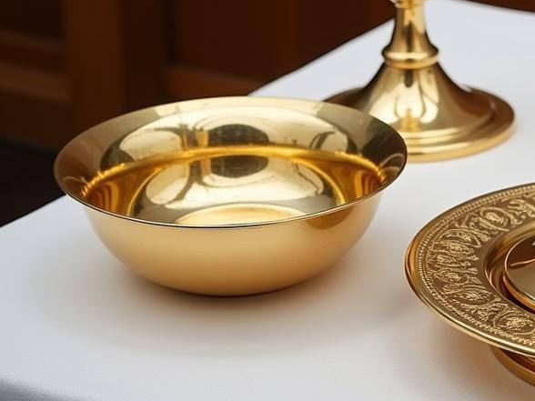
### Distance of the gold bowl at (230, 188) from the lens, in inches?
approximately 35.5 in

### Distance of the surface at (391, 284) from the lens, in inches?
approximately 34.2 in

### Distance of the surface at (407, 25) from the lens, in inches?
approximately 40.6 in

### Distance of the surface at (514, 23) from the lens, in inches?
approximately 46.5 in

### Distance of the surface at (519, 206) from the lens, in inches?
approximately 34.9 in

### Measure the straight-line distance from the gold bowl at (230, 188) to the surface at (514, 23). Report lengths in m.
approximately 0.310 m

